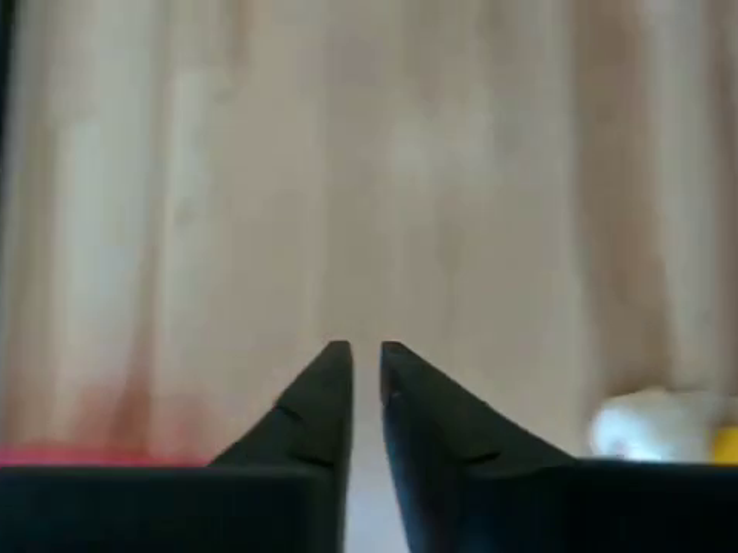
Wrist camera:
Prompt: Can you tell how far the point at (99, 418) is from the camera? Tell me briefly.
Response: Around 0.252 meters.

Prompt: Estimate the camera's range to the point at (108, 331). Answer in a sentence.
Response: I'd estimate 0.259 meters.

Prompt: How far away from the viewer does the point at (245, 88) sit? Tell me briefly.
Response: Approximately 0.277 meters.

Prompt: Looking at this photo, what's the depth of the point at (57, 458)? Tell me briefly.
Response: 0.237 meters from the camera.

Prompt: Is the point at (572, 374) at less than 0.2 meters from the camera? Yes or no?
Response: No

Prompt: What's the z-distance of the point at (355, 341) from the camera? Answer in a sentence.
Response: It's 0.259 meters away.

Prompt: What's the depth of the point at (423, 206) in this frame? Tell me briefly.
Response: 0.268 meters.

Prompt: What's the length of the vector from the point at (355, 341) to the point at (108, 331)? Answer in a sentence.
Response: My estimate is 0.135 meters.

